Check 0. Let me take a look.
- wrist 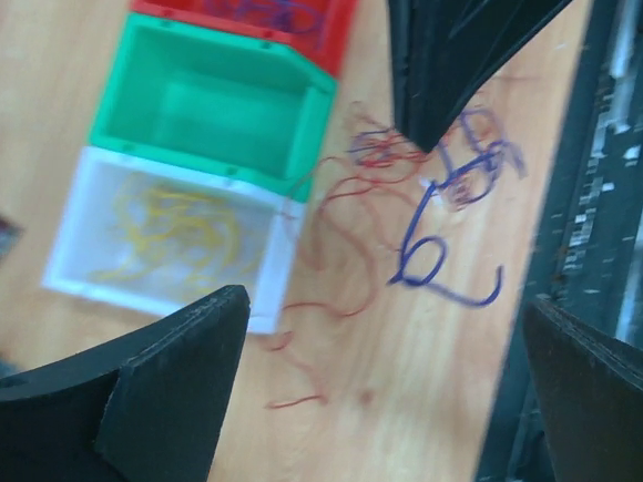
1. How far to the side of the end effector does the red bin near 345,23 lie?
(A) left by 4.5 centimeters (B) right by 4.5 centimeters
(A) left by 4.5 centimeters
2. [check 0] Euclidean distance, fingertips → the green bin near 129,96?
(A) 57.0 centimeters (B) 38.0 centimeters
(B) 38.0 centimeters
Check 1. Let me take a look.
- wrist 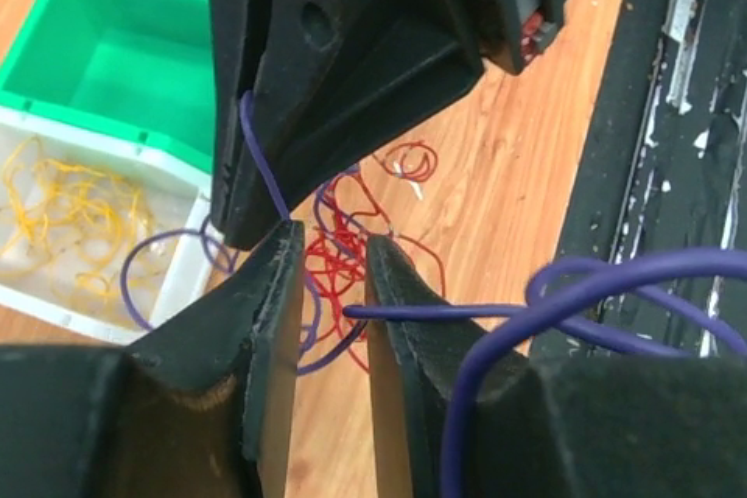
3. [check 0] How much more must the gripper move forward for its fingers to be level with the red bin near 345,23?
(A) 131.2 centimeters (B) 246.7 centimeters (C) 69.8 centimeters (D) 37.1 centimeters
(D) 37.1 centimeters
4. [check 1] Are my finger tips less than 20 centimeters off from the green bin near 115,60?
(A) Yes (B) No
(B) No
